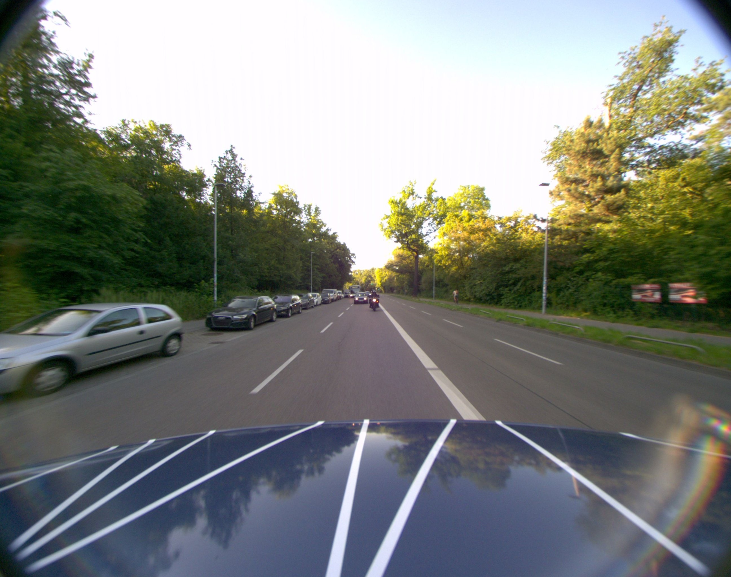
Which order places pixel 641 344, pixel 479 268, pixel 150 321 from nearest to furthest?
pixel 150 321 → pixel 641 344 → pixel 479 268

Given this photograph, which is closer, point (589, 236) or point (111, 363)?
point (111, 363)

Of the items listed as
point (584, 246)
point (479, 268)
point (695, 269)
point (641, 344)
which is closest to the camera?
point (641, 344)

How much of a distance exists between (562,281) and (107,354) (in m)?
21.4

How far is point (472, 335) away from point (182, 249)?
669 inches

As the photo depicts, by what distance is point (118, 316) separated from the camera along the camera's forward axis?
220 inches

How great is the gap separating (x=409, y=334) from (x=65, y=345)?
869 cm

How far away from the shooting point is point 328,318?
51.9 feet

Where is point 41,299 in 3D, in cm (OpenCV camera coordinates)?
(-1332, 32, 1049)

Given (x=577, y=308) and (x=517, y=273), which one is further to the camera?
(x=517, y=273)

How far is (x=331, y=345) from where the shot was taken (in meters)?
8.13

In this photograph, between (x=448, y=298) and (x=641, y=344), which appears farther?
(x=448, y=298)

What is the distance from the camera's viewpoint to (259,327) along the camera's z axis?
12810 millimetres

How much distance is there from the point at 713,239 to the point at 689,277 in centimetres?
166

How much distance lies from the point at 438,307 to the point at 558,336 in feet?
55.1

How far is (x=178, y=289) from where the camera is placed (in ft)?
50.0

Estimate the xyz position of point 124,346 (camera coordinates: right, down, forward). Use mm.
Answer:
(-5213, 1177, 5528)

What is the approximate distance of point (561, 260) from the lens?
55.7 ft

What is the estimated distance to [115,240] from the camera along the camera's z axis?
11.4 metres

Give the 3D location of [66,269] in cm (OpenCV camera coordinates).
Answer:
(-1116, -81, 953)

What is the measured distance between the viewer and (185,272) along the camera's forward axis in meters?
15.8

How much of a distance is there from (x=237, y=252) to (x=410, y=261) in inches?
1938

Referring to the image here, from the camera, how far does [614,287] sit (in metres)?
14.2
